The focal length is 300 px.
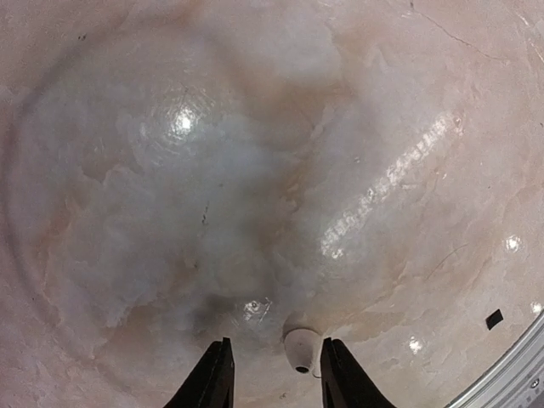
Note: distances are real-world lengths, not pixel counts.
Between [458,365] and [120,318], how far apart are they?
181 mm

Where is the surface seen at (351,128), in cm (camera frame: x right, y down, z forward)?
(2.7, -2.6, 9.9)

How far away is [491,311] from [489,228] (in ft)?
0.17

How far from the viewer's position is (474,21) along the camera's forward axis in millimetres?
91

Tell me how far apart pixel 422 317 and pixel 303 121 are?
103 millimetres

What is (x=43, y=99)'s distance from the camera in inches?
3.44

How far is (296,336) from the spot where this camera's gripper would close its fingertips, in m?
0.02

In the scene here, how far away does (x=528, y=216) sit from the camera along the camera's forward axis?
115 millimetres

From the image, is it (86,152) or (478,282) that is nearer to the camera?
(86,152)

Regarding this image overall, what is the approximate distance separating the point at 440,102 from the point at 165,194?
4.25 inches

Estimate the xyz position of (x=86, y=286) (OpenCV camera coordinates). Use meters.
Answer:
(-0.078, 0.035, 0.106)

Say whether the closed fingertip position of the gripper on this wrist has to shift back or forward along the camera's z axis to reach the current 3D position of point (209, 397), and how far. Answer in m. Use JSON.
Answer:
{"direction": "back", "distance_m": 0.030}

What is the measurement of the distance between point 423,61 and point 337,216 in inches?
2.68

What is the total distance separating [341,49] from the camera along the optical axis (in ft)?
0.30

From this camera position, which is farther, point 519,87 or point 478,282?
point 478,282

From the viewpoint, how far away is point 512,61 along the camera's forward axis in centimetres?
9.6

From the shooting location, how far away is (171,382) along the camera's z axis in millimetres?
121

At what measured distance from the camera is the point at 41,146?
0.300ft

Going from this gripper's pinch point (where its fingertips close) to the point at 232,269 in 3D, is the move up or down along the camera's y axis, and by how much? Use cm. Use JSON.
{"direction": "up", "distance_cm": 2.7}

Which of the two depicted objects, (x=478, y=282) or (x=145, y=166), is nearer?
(x=145, y=166)

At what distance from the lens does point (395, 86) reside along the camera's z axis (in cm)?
9.7

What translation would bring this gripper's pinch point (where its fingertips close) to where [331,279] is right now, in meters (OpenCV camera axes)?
(0.022, -0.022, 0.018)

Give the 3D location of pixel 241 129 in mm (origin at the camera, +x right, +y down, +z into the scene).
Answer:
(-10, -25, 97)

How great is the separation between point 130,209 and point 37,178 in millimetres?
45

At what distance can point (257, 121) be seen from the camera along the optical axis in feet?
0.32
